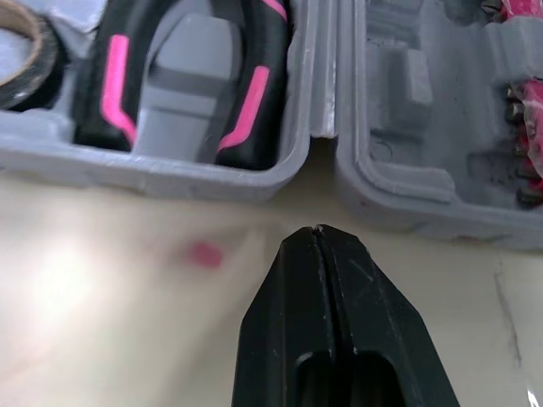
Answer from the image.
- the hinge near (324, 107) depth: 0.09 meters.
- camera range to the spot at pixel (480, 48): 0.13 meters.
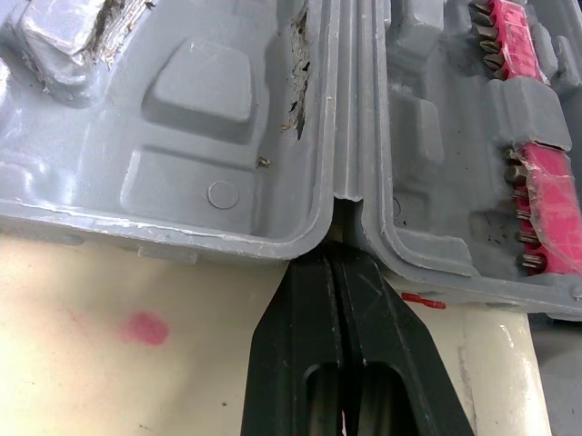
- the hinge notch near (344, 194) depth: 0.08 meters.
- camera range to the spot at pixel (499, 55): 0.14 meters.
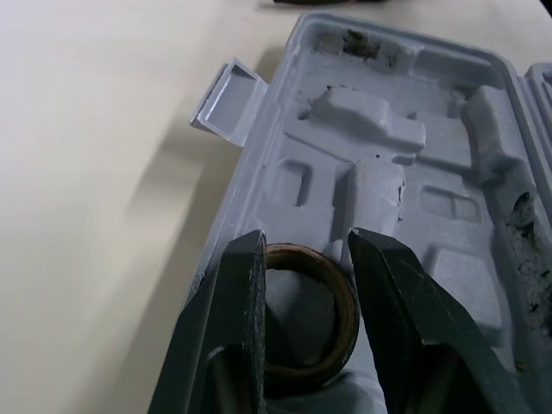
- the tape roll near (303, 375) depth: 0.09 meters.
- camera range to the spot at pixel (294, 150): 0.14 meters.
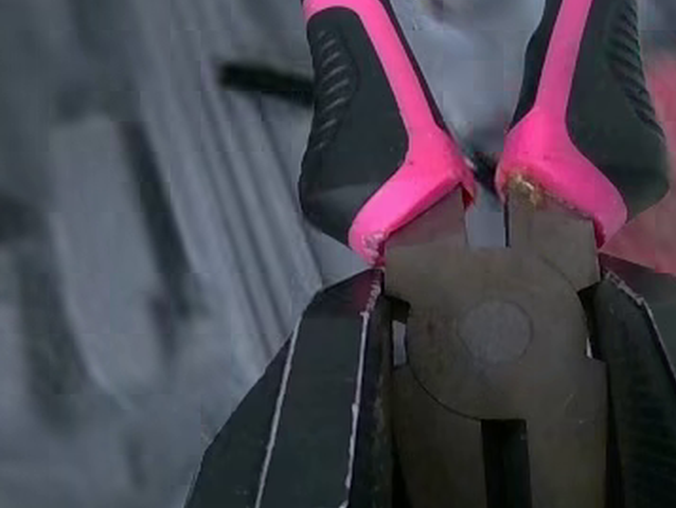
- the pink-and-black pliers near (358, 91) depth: 0.09 meters.
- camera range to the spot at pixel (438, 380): 0.08 meters.
